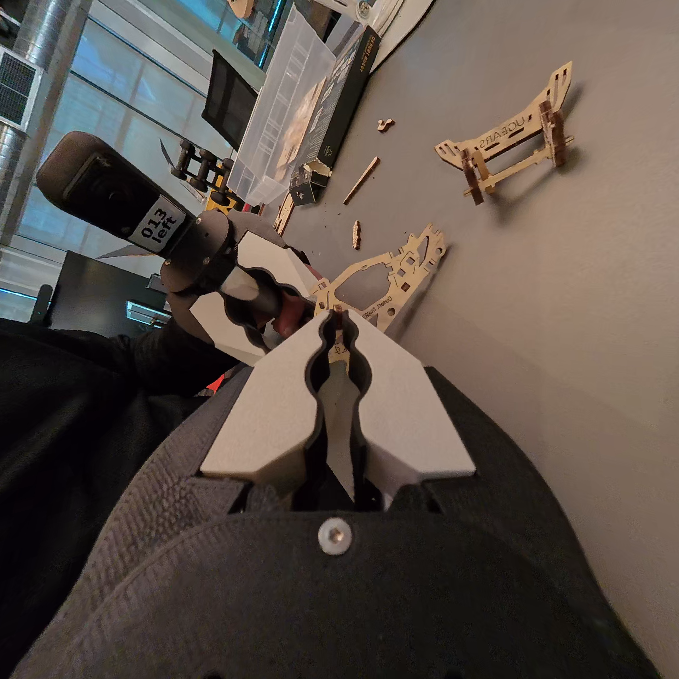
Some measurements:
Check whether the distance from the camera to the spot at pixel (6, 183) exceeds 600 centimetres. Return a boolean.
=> False
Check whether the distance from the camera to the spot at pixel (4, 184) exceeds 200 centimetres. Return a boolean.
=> True
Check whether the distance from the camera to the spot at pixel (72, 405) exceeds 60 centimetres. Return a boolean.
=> False
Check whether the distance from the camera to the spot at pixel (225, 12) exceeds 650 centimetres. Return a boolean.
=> False
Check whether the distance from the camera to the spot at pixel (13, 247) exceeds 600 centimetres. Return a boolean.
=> False
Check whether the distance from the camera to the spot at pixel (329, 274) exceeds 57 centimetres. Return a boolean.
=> False
